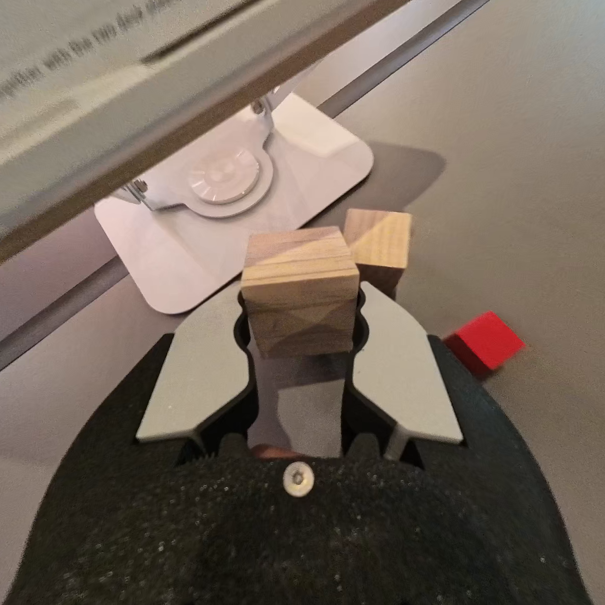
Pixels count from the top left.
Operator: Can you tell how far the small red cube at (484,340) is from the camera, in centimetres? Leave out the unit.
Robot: 14.0
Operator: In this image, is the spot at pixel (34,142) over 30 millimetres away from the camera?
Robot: yes
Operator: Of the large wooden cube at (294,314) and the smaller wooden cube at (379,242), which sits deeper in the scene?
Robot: smaller wooden cube
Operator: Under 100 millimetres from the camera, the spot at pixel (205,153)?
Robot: no
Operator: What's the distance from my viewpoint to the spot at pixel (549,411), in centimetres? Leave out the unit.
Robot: 14.5
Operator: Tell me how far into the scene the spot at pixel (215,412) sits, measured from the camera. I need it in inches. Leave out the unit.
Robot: 2.6
